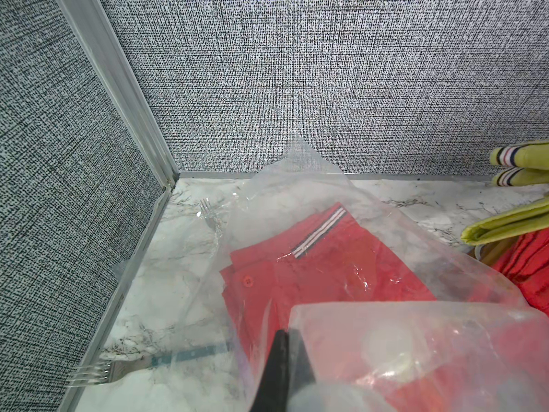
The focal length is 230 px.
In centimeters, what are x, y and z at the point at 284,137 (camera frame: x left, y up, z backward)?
(-2.3, 14.6, -52.3)

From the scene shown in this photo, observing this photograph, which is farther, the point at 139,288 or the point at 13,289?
the point at 139,288

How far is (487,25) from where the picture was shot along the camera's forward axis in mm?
362

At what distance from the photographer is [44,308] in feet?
1.10

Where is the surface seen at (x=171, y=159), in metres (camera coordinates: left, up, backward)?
(0.251, 0.105, -0.567)

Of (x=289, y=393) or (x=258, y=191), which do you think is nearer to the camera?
(x=289, y=393)

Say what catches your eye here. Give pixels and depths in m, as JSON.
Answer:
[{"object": "fork", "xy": [99, 371], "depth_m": 0.324}]

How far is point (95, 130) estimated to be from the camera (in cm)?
41.0

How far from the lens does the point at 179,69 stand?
1.456ft

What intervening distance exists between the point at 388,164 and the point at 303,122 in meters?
0.23

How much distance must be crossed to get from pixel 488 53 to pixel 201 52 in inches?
19.79

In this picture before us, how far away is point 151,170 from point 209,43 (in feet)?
0.97

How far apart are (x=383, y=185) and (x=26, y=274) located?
2.050ft

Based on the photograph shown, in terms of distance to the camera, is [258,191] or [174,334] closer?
[174,334]

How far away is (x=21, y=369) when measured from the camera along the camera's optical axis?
1.020 feet

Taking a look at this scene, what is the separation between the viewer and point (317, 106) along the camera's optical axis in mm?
474

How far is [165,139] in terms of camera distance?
1.790ft

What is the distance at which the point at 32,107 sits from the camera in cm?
31.9
